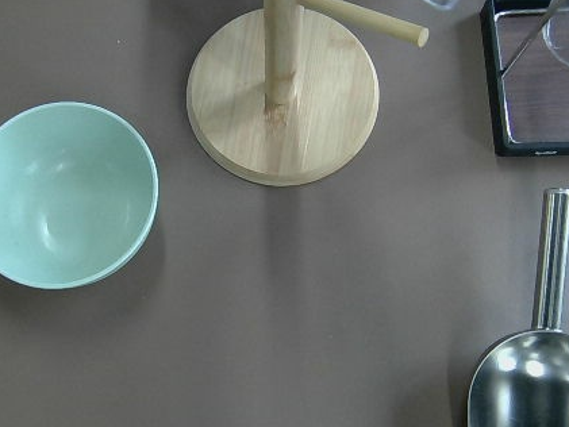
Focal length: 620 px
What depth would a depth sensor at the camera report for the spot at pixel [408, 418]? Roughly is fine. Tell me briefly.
The spot at pixel [408, 418] sits about 17 inches away.
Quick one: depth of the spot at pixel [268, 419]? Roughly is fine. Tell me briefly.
It's 17 inches away.
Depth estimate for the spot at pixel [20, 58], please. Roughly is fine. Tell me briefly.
It's roughly 20 inches from the lens.
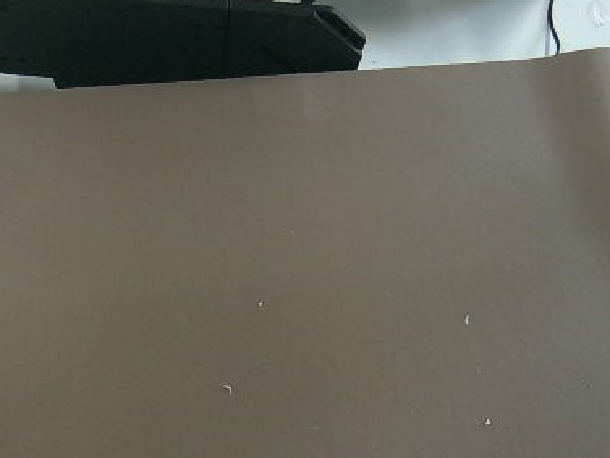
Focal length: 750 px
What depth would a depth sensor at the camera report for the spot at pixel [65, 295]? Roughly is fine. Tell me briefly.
The spot at pixel [65, 295] sits about 20 inches away.
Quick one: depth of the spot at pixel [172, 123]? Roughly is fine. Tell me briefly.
It's 22 inches away.
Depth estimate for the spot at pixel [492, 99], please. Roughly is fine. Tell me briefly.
It's roughly 24 inches from the lens.
